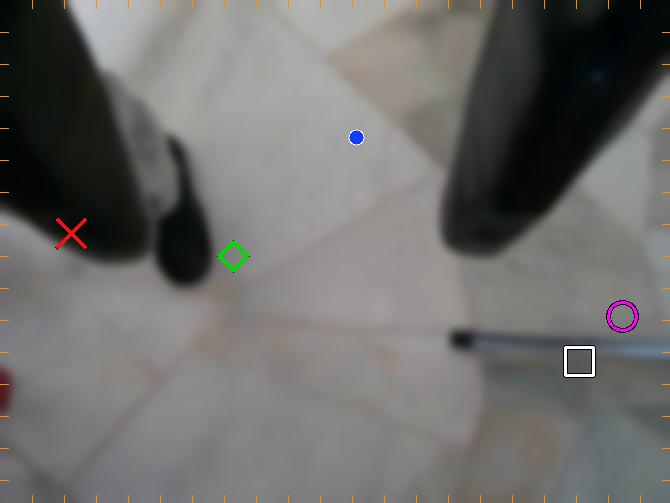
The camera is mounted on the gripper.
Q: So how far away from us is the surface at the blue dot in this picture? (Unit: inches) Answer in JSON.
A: {"result_in": 27.3}
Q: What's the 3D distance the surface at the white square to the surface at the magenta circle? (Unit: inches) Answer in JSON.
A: {"result_in": 4.1}
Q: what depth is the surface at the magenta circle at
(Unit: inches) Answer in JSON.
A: {"result_in": 29.1}
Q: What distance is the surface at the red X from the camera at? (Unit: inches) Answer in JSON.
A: {"result_in": 3.2}
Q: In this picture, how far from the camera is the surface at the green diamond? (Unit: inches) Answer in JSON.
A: {"result_in": 25.1}
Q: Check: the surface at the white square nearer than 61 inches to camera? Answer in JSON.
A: {"result": true}
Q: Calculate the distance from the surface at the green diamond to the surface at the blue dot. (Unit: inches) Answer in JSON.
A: {"result_in": 9.5}
